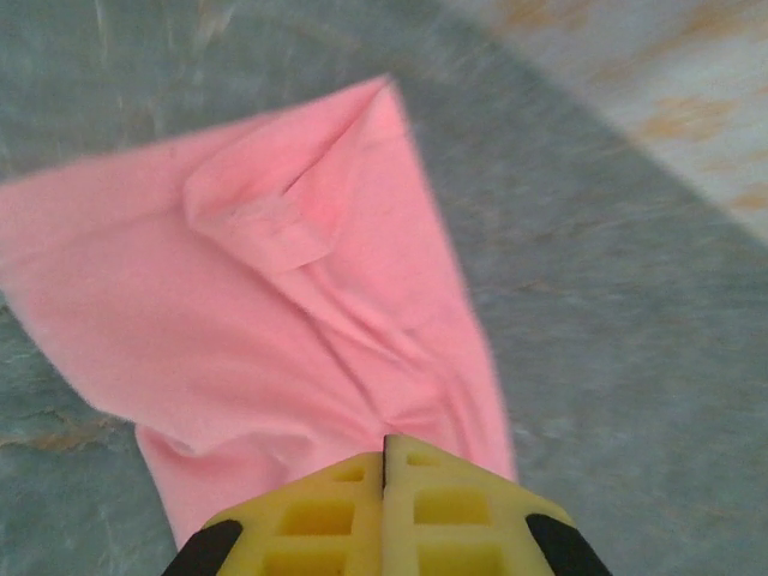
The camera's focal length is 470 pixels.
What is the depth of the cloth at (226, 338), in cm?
20.7
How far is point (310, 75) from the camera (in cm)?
21.2
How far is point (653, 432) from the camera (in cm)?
34.1
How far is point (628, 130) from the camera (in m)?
0.337
